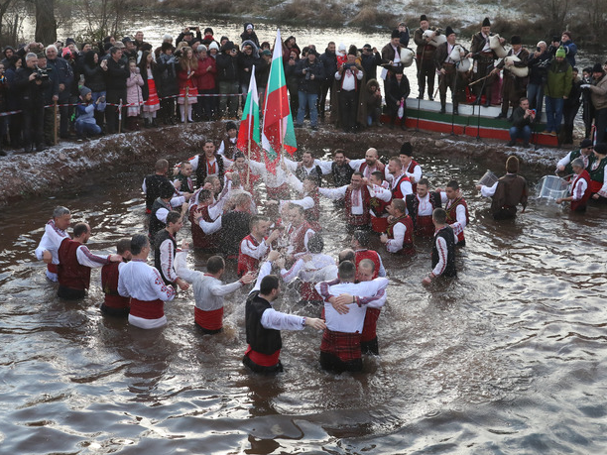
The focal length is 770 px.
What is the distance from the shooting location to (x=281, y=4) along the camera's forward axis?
48487 millimetres

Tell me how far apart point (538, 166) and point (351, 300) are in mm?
10860

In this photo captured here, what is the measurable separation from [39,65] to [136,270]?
26.6 feet

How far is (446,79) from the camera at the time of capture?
63.6ft

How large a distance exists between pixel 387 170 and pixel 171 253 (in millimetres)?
4908

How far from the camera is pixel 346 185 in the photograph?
13.4 meters

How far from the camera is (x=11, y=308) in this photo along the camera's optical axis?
10.3 metres

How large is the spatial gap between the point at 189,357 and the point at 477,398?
334 cm

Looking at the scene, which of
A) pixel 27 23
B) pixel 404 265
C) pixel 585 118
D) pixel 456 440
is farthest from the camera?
pixel 27 23

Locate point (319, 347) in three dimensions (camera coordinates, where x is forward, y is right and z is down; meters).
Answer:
(9.39, 0.20, 1.46)

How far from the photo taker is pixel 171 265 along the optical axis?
10265mm

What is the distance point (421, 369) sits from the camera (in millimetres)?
8954

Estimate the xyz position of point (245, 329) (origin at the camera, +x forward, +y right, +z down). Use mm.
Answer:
(9668, -723, 1274)

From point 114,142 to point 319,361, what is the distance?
1039cm

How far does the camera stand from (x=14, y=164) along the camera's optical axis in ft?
50.2

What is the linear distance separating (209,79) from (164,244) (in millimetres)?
9860

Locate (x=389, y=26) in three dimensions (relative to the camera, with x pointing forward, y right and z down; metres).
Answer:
(44.33, 4.96, -11.63)

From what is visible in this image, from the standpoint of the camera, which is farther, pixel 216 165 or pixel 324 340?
pixel 216 165

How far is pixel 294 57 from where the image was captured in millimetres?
19063

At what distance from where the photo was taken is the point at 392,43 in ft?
63.2

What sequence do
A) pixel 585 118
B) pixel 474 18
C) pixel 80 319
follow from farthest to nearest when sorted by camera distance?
pixel 474 18, pixel 585 118, pixel 80 319

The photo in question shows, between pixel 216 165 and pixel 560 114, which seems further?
pixel 560 114

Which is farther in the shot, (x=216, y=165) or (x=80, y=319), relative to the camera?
(x=216, y=165)
